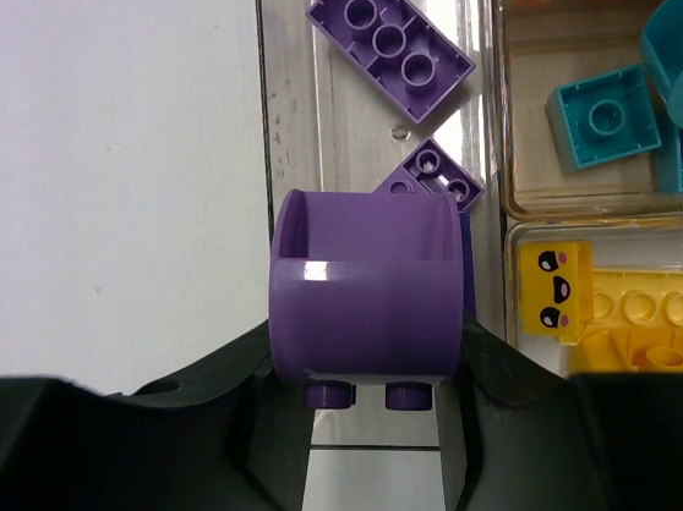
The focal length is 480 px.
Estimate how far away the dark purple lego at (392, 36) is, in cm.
18.5
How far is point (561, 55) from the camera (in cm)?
19.8
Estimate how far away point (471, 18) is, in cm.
20.2
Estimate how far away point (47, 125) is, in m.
0.229
